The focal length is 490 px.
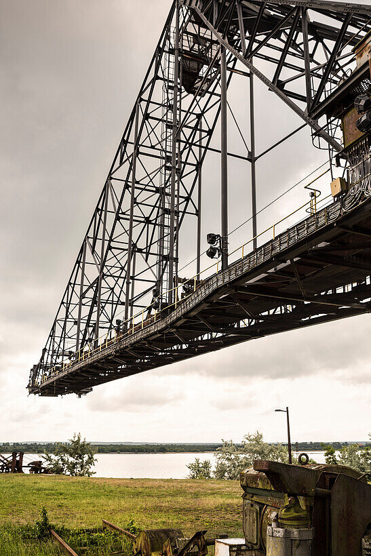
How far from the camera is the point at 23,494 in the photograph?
22.5m

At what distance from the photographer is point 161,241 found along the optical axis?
32870 mm

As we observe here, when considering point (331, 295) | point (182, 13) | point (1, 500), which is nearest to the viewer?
point (331, 295)

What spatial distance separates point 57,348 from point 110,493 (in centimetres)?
3535

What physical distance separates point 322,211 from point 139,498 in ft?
48.7

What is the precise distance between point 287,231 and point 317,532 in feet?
36.1

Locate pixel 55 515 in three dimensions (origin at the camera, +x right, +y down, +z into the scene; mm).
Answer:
(-4484, 8200, 16617)

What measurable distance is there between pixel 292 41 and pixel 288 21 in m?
5.24

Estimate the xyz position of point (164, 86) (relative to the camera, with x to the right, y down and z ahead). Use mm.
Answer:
(-1605, -14866, 38742)

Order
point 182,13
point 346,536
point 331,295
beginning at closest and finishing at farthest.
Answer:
1. point 346,536
2. point 331,295
3. point 182,13

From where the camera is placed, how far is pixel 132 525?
12406 mm

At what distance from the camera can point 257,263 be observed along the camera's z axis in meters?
15.2

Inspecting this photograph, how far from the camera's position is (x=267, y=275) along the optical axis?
15.7 metres

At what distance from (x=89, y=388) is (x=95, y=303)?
910cm

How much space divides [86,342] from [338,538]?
43.0m

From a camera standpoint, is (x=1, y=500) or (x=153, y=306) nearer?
(x=1, y=500)

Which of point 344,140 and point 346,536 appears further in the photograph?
point 344,140

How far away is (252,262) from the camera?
15.4 metres

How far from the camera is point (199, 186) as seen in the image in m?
35.6

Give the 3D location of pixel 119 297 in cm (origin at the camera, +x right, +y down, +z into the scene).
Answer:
(-559, 167, 4133)

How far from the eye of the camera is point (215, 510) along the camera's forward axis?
16.7 m

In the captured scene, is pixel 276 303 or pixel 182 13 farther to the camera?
pixel 182 13

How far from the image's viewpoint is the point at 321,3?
16.9 m
